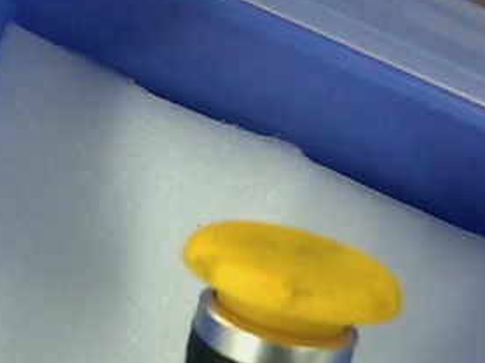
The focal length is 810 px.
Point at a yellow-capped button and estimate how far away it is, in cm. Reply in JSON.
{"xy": [288, 285], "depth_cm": 14.5}
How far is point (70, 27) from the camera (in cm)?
22.3
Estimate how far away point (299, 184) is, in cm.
23.9
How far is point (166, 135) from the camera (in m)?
0.237
